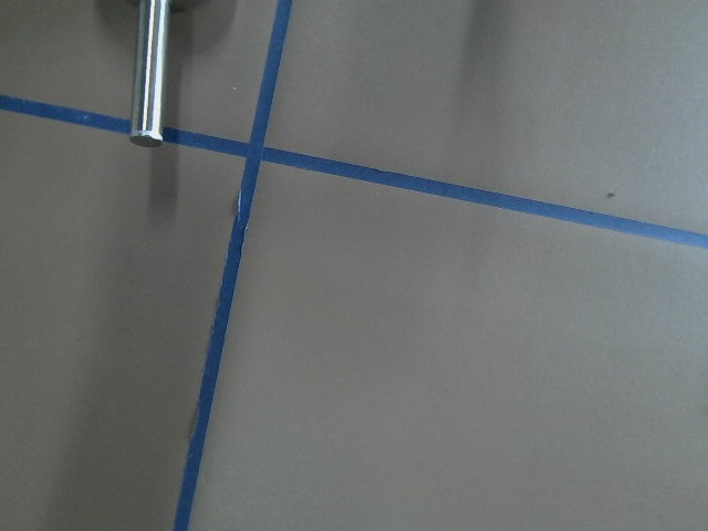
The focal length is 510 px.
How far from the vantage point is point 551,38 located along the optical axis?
14.82 inches

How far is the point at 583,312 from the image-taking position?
37.3 cm

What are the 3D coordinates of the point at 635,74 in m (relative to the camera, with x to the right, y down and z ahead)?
(0.209, -0.141, 0.380)

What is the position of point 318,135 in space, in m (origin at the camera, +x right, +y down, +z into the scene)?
(-0.026, -0.091, 0.363)

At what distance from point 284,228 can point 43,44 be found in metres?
0.209

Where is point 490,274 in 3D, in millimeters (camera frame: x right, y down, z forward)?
(97, 8, 369)

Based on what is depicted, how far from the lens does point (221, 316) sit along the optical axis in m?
0.355

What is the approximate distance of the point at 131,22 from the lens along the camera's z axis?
14.03 inches

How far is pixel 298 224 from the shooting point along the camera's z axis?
36.1cm

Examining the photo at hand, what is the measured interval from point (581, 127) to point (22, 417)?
0.442 meters

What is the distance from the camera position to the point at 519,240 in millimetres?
371

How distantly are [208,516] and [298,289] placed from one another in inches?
6.57

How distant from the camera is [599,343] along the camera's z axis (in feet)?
1.223

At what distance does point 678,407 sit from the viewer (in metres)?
0.375

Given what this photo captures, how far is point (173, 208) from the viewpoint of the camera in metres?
0.355

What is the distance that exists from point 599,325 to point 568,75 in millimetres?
185

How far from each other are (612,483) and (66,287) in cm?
41.0

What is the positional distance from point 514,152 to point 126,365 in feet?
1.025
